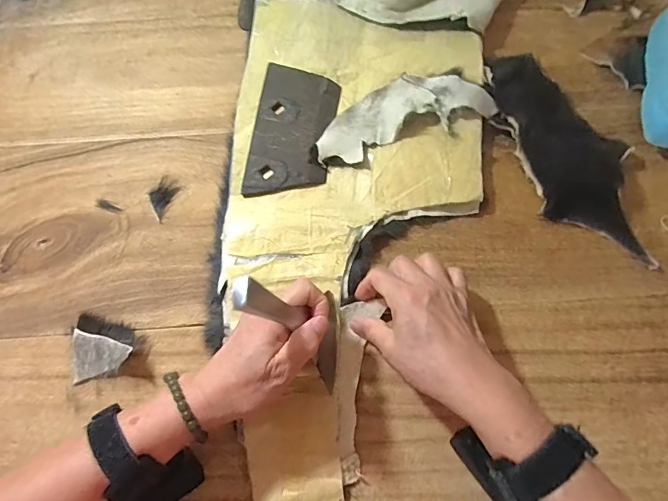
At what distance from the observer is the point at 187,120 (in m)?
0.481

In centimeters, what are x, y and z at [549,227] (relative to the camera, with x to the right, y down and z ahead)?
(22.2, -2.4, 43.7)

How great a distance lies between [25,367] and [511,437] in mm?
431

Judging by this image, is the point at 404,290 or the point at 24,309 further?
the point at 24,309

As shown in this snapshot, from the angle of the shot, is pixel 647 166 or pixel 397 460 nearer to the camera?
pixel 397 460

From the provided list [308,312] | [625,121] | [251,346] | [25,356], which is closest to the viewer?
[251,346]

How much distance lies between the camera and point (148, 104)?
0.483 m

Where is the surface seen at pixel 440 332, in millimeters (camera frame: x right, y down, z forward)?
(80, 62, 317)

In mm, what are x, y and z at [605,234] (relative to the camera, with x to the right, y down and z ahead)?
(276, -16, 436)

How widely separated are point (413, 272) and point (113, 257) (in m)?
0.311

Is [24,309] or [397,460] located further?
[24,309]

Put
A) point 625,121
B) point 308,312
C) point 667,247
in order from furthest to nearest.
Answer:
point 625,121, point 667,247, point 308,312

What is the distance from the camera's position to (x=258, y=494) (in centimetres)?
34.5

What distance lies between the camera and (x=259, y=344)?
31.1cm

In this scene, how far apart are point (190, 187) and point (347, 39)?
10.53 inches

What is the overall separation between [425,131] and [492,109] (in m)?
0.080

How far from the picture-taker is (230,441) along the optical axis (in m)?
0.361

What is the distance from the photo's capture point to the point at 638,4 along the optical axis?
525 millimetres

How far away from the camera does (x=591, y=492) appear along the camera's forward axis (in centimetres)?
25.5

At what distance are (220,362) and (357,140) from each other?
0.276 metres

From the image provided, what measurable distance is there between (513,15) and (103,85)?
0.526 metres

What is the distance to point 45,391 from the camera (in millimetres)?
374

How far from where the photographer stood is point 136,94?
19.19 inches
